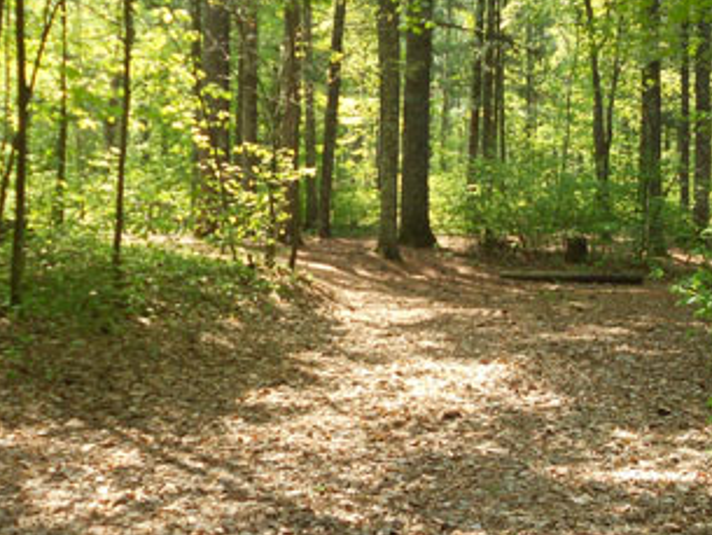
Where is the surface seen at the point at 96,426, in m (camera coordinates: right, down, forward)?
(-2.32, 1.45, 6.89)

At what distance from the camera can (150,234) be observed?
43.7 ft

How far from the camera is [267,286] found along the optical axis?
11863 millimetres

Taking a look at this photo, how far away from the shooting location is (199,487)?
5.61 metres

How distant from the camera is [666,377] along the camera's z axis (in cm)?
769

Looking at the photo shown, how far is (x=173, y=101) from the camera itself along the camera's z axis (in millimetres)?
11946

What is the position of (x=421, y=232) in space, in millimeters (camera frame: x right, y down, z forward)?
(1552, -786, 17085)

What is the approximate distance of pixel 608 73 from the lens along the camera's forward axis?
20.9 metres

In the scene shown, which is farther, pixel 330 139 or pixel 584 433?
pixel 330 139

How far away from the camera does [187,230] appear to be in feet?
49.9

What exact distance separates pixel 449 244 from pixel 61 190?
9.52 m

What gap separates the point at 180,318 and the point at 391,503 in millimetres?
5666

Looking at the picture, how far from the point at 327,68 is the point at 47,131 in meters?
5.96

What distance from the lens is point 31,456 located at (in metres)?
6.17

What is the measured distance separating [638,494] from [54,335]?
6.75 m

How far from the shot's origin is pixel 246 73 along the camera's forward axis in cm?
1712

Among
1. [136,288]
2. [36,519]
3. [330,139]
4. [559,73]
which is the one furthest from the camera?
[559,73]

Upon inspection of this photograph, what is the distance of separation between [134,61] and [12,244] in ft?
10.4

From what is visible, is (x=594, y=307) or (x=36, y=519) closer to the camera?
(x=36, y=519)

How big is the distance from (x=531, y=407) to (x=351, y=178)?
21.1 metres

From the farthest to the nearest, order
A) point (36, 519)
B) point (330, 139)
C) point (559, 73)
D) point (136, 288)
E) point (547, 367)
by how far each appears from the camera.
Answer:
point (559, 73) > point (330, 139) > point (136, 288) > point (547, 367) > point (36, 519)

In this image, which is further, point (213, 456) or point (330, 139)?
point (330, 139)

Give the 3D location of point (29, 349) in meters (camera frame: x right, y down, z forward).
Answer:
(-3.53, 0.91, 8.41)
